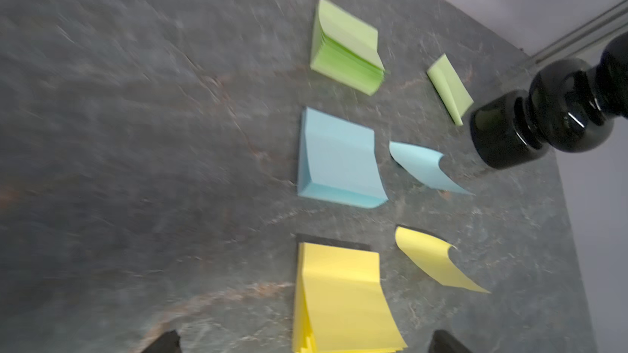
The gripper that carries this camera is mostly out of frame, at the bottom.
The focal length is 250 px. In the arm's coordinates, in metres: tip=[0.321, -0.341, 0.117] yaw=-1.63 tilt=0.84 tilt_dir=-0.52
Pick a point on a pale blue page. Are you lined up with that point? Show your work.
Pale blue page: at (417, 159)
Where the gripper would land, going straight down: (236, 311)
Error right in the picture ≈ 0.193 m
Error up in the picture ≈ 0.142 m
Picture right, in the arm's axes = (cos(yaw), sin(yaw)) = (cos(-1.63), sin(-1.63)) = (-0.059, -0.998)
Picture up, in the arm's axes = (-sin(yaw), cos(yaw)) = (0.998, -0.059)
Move = error right × picture right + error up × picture up = 0.193 × (-0.059, -0.998) + 0.142 × (0.998, -0.059) = (0.130, -0.201) m
Target = tip + move = (0.321, -0.341) + (0.130, -0.201) = (0.451, -0.542) m
Length of the move = √(0.130² + (-0.201)²) = 0.239 m
Lined up (within 0.02 m)? 0.239 ≥ 0.02, so no
